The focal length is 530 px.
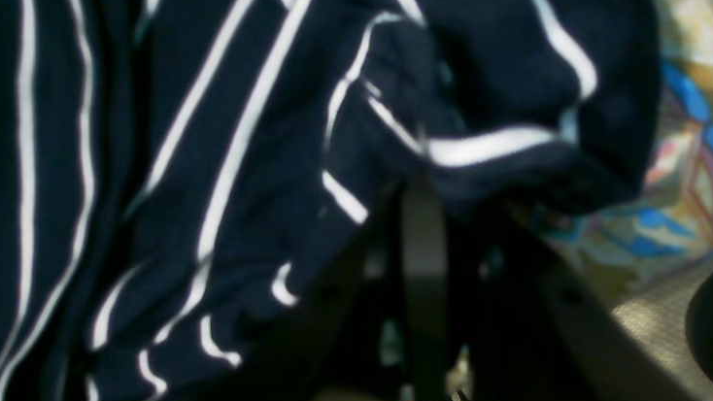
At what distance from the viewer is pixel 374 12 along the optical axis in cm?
13.0

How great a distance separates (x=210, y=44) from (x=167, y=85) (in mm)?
17

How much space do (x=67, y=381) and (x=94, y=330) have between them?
2.0 cm

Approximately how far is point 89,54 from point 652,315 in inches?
32.78

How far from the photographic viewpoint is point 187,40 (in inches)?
6.01

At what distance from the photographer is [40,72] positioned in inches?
6.42

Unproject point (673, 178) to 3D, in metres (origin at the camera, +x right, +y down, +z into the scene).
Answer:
(0.078, -0.006, 0.120)

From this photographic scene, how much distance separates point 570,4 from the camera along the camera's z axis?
107mm

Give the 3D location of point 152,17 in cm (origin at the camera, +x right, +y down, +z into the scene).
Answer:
(-5.2, -4.7, 15.6)

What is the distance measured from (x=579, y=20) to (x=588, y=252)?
0.057 m

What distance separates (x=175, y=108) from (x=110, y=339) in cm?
7.0

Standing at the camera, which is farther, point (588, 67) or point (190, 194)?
point (190, 194)

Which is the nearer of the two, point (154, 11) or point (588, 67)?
point (588, 67)

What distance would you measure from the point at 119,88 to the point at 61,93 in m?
0.016

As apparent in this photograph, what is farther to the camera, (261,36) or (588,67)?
(261,36)

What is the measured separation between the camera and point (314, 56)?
0.454 ft

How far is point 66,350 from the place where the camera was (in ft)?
0.559

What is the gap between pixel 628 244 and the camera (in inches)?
4.90

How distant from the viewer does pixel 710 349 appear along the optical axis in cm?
71.8

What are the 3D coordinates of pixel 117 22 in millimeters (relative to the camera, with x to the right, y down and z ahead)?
(-62, -46, 158)

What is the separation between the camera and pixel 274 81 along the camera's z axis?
5.60 inches
